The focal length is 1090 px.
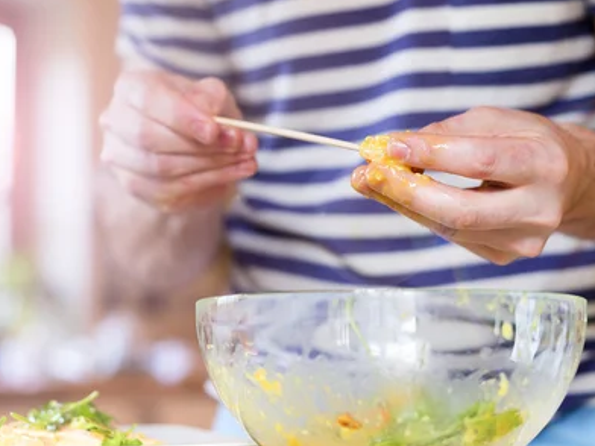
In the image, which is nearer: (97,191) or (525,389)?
(525,389)

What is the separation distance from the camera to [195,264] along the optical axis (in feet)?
3.59

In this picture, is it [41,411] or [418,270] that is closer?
[41,411]

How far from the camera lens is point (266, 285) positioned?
1023 mm

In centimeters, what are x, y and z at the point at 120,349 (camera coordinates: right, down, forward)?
(-56, 40, 345)

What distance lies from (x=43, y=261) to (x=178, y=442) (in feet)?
11.0

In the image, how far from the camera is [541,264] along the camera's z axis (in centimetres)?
91

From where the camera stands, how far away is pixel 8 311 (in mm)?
3380

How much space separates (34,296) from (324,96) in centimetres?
273

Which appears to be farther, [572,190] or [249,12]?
[249,12]

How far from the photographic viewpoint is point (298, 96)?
38.8 inches

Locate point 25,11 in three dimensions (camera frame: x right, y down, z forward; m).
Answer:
(-0.97, -0.75, 3.83)

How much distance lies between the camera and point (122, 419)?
3084mm

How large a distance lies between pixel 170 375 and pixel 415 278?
2338 millimetres

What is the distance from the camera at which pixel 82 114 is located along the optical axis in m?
3.77

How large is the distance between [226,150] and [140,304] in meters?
3.43

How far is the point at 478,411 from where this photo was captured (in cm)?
52

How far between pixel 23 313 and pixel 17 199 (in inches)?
25.0

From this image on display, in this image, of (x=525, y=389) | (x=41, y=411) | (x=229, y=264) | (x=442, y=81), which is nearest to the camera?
(x=525, y=389)

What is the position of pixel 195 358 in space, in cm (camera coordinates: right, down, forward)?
(-34, 45, 365)

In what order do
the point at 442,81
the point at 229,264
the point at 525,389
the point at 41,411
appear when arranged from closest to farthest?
the point at 525,389
the point at 41,411
the point at 442,81
the point at 229,264

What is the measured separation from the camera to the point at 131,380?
9.39 feet

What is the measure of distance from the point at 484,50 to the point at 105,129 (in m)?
0.32
